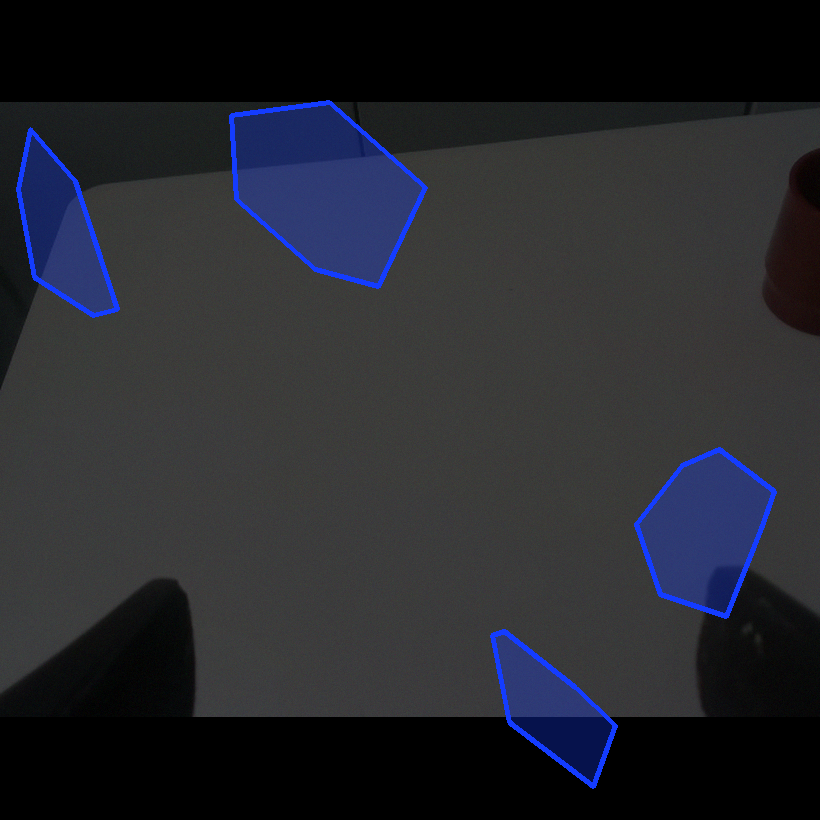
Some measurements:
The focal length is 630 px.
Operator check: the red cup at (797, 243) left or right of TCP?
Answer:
Right
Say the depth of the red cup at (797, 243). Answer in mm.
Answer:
413 millimetres
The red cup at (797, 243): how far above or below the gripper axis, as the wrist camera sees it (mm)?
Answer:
15 millimetres up
